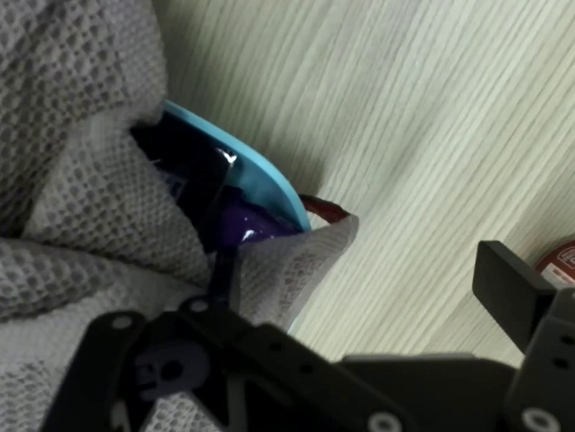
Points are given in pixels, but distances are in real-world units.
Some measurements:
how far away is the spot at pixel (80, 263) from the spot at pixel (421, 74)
about 15.5 cm
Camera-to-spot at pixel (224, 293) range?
about 12.2 cm
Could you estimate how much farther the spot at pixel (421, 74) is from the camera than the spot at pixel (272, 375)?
about 10.9 cm
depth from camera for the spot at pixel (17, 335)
about 14.1 cm
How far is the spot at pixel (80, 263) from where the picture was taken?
about 14.4 cm
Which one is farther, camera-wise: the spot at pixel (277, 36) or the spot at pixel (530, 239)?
the spot at pixel (530, 239)
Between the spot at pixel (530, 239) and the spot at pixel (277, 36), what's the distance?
about 17.0 cm
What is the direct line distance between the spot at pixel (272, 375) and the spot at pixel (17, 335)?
about 10.5 cm
